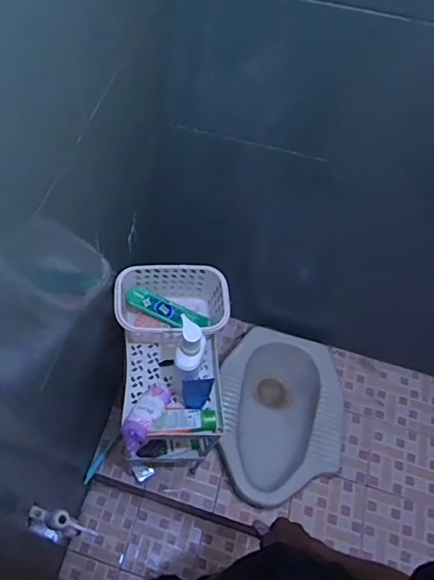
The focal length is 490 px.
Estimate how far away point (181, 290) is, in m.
1.006
